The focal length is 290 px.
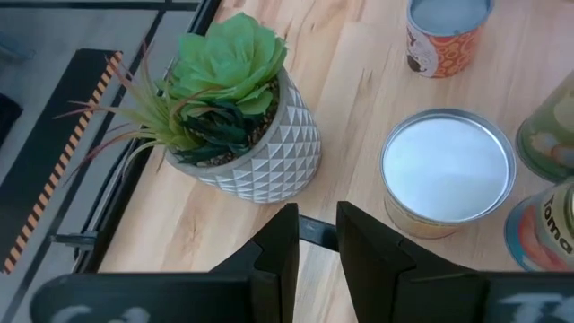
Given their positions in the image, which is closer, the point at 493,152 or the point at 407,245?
the point at 407,245

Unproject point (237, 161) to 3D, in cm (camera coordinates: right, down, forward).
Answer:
(-4.1, -0.3, 22.8)

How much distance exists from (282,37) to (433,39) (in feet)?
0.77

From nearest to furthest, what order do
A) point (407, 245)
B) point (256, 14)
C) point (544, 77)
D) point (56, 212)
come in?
point (407, 245)
point (544, 77)
point (256, 14)
point (56, 212)

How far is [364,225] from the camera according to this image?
0.08 m

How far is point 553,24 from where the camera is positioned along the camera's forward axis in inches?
12.03

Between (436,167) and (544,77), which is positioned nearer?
(436,167)

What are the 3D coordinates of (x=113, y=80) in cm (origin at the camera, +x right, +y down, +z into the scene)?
(-116.5, -55.5, 190.3)

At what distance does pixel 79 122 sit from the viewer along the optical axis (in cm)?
187.5

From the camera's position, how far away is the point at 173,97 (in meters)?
0.23

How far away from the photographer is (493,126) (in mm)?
162

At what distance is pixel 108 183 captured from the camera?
41.4 centimetres

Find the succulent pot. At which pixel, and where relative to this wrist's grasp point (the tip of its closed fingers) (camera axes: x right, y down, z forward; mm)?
(260,161), offset (-34, -21, 128)

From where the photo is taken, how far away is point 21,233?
172.0 centimetres

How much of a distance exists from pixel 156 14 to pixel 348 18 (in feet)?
6.77

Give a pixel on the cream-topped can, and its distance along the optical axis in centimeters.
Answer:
(447, 170), 16.2 centimeters

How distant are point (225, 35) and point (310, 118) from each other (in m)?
0.11

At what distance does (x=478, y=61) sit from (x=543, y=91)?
0.07 metres

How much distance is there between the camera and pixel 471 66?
31.6 cm
